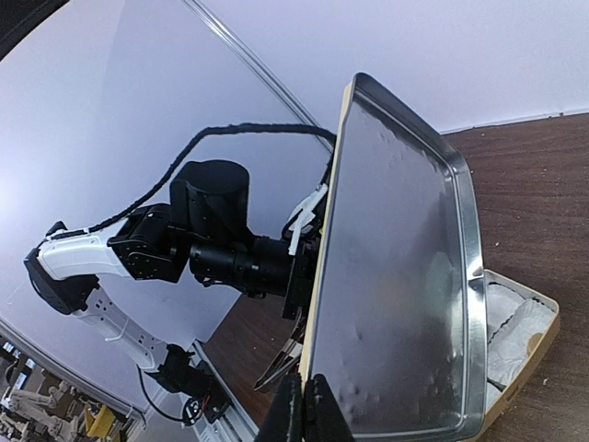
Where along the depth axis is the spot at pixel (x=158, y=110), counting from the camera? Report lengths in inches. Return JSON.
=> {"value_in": 28.9}
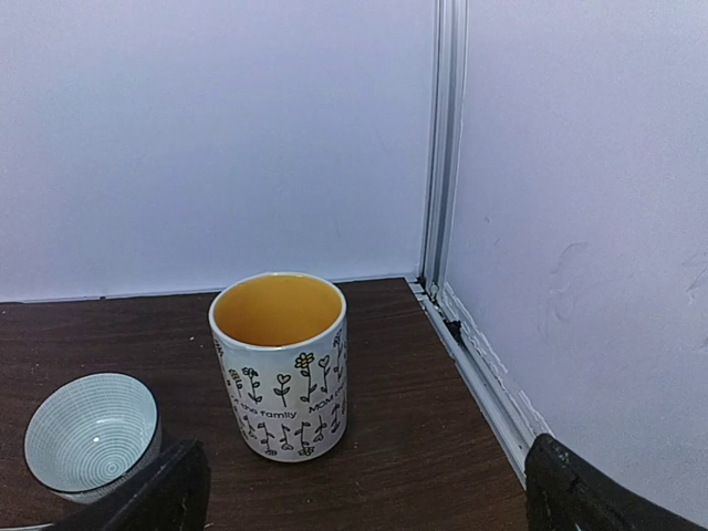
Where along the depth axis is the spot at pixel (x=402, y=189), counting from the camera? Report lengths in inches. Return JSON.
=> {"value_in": 19.3}
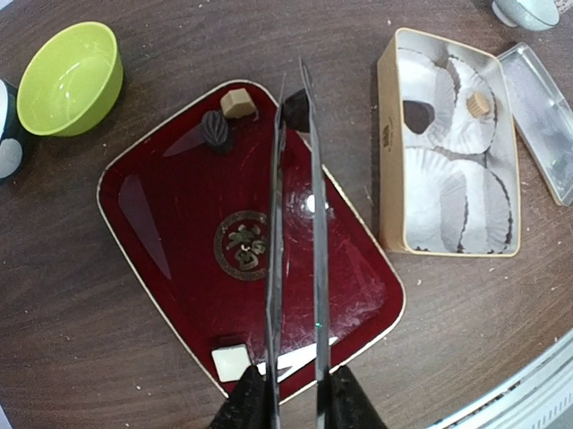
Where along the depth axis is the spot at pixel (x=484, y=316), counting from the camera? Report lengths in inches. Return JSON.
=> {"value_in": 9.8}
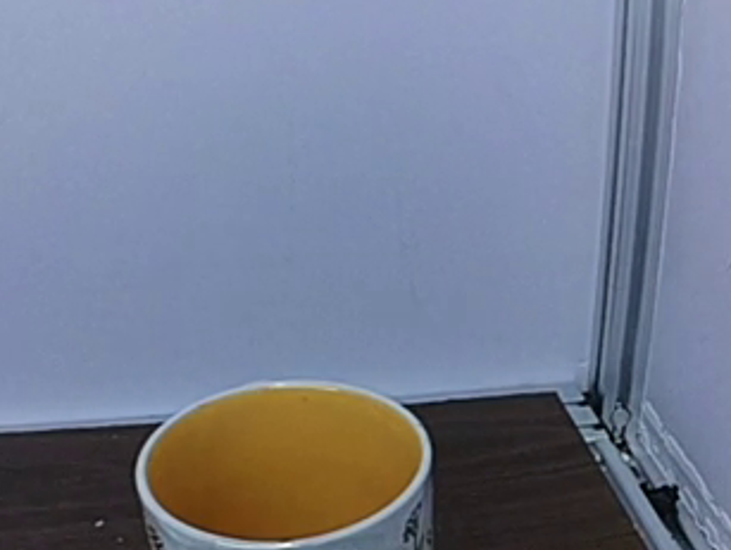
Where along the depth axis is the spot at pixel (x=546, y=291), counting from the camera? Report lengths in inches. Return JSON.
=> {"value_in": 20.0}
